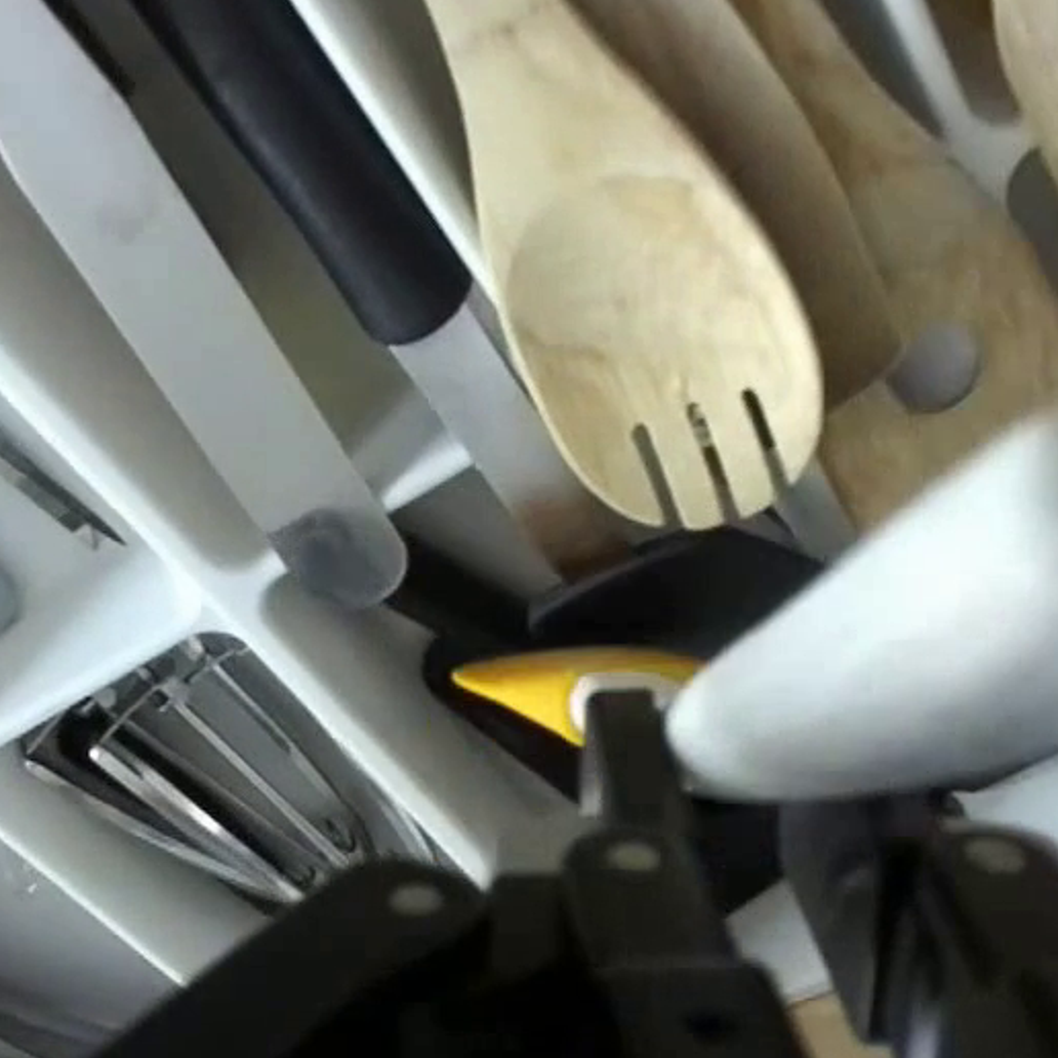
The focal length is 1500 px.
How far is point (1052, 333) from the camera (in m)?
0.313
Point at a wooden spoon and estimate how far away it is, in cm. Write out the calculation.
Pixel: (646, 275)
Edges: (481, 244), (690, 135)
Size in pixels = √((690 − 481)² + (244 − 135)²) = 236 px
Physical size ≈ 4.6 cm
Distance = focal length × physical size ÷ size in pixels = 1500 × 4.6 ÷ 236 = 29.2 cm
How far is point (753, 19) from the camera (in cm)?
28.0
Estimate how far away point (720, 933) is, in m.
0.115
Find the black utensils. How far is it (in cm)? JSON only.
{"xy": [687, 589], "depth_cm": 36.6}
